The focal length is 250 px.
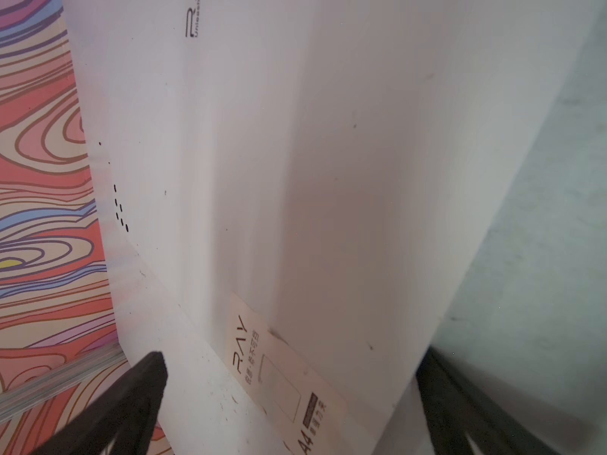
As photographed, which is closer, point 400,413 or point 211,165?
point 400,413

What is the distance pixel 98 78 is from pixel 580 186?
0.398 meters

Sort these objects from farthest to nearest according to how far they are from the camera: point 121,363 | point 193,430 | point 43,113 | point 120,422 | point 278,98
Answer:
point 121,363, point 43,113, point 193,430, point 278,98, point 120,422

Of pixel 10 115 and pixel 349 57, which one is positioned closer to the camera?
pixel 349 57

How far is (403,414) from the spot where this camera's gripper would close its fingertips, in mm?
57

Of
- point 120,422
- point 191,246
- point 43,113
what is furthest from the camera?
point 43,113

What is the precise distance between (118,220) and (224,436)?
28.9cm

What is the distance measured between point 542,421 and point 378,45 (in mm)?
117

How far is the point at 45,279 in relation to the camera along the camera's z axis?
1.440ft

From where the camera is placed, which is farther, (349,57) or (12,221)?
(12,221)

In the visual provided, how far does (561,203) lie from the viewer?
0.068m

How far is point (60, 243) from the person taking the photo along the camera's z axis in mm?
436

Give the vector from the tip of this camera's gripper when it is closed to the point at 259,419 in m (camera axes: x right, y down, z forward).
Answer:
(-0.026, 0.086, 0.098)

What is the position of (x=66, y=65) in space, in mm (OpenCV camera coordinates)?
(-359, -230, 356)

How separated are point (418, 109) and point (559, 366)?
7.9 centimetres

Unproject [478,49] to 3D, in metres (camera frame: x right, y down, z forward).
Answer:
(0.043, -0.042, 0.066)

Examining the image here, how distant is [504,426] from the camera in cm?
6.6

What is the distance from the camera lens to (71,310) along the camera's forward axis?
0.492m

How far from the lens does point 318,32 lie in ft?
0.290

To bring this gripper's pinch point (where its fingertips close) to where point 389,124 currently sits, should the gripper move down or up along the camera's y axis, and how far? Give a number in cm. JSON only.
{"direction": "up", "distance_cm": 8.0}

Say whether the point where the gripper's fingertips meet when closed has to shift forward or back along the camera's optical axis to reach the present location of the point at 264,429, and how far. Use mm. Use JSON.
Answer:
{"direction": "forward", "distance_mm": 97}

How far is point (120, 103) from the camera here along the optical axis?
23.1cm

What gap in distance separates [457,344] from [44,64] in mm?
559

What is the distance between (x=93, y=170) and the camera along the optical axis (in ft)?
1.248

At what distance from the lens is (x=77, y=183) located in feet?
1.376

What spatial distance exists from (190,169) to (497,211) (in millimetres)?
164

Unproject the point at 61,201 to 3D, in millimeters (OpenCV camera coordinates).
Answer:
(-421, -42, 413)
